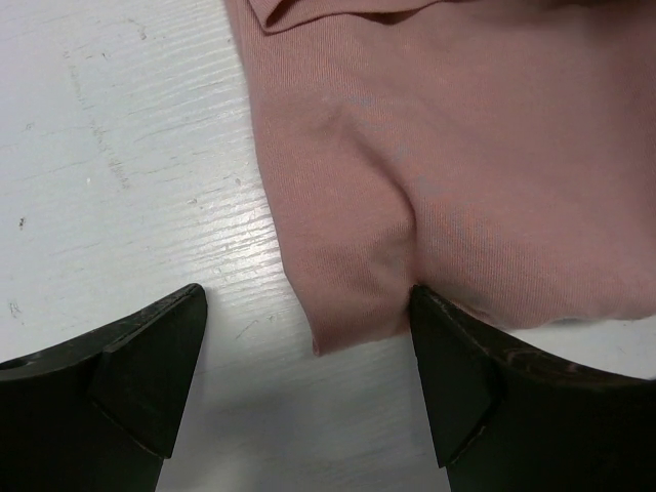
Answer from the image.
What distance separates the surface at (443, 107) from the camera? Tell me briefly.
Depth: 16 cm.

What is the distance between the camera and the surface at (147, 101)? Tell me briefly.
16 cm.

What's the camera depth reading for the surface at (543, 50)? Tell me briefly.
Its depth is about 16 cm.

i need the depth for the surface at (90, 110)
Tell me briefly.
I'd estimate 16 cm.

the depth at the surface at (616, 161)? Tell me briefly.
15 cm, roughly.

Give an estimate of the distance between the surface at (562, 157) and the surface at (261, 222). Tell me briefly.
They're about 12 cm apart.

